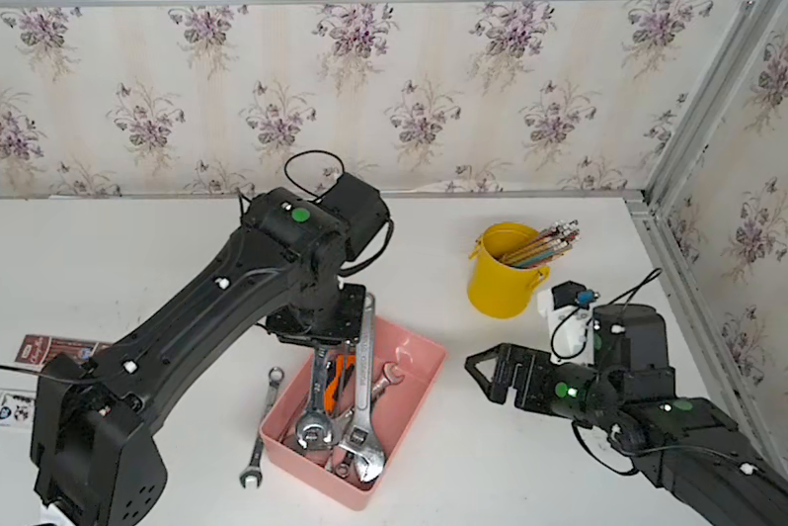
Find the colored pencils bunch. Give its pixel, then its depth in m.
(547, 245), 0.963 m
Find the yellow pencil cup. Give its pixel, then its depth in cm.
(493, 284), 100.4 cm
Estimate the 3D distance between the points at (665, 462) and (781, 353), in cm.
53.3
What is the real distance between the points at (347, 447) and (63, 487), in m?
0.444
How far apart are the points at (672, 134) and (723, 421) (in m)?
0.718
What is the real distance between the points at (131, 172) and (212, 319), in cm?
73.3
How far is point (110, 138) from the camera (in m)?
1.173
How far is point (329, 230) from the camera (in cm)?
59.9
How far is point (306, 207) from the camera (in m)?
0.620
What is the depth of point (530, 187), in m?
1.267
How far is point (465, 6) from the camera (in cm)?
102.7
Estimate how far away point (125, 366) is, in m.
0.518
